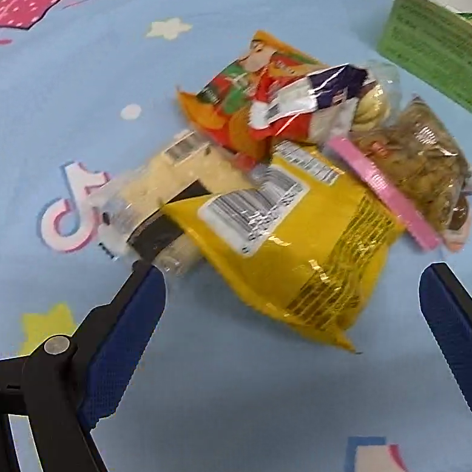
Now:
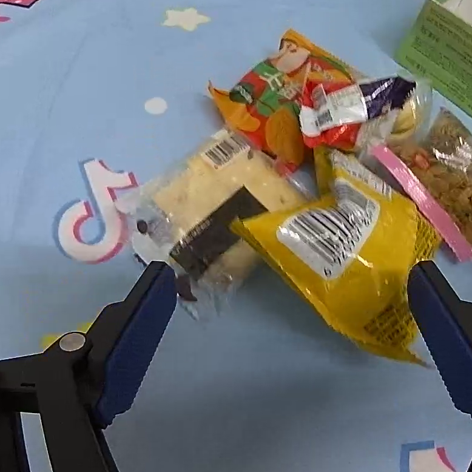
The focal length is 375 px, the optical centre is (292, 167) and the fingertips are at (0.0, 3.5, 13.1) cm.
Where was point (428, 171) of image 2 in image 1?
[387, 159]
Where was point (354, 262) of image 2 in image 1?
[268, 240]
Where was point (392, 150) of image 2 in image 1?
[352, 140]
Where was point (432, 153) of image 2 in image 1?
[391, 141]
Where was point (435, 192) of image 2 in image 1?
[396, 179]
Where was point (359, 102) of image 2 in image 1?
[307, 93]
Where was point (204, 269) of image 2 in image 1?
[155, 254]
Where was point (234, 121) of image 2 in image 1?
[201, 121]
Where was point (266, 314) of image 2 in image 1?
[211, 299]
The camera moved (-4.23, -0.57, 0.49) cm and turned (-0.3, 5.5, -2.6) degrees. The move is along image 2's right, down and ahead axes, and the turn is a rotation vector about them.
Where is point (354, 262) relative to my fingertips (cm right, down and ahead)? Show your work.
Same point in image 1: (268, 240)
Lens distortion: small
Corrected for the turn = (268, 240) rotated by (0.3, -5.5, 2.6) degrees = (228, 237)
Parallax in x = 228 - 354 = -126 px
Pixels from centre = 228 - 292 = -64 px
Depth = (focal length * move right - pixels from centre * move ahead) / parallax = (375 * (-4.23) - (-64) * 0.49) / (-126) = (-1586.25 - (-31.36)) / (-126) = -1554.89 / (-126) = 12.3 cm
Right of the camera ≈ 2.1 cm
Down from the camera ≈ 3.3 cm
From the fingertips = (right, down, depth) - fingertips = (2.1, 3.3, 12.3) - (0.0, 3.5, 13.1) = (2.1, -0.2, -0.8) cm
Is that point where the fingertips would close? maybe
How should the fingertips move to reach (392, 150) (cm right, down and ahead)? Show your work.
Same point in image 1: (352, 140)
Lens distortion: small
Corrected for the turn = (352, 140) rotated by (0.3, -5.5, 2.6) degrees = (317, 140)
Parallax in x = 317 - 392 = -75 px
Pixels from centre = 317 - 292 = 25 px
Depth = (focal length * move right - pixels from centre * move ahead) / parallax = (375 * (-4.23) - 25 * 0.49) / (-75) = (-1586.25 - 12.25) / (-75) = -1598.5 / (-75) = 21.3 cm
Right of the camera = (x - centre x) * depth / focal length = (392 - 292) * 21.3 / 375 = 5.7 cm
Down from the camera = (y - centre y) * depth / focal length = (150 - 167) * 21.3 / 375 = -1.0 cm
From the fingertips = (right, down, depth) - fingertips = (5.7, -1.0, 21.3) - (0.0, 3.5, 13.1) = (5.7, -4.5, 8.2) cm
Is that point where the fingertips would close? no
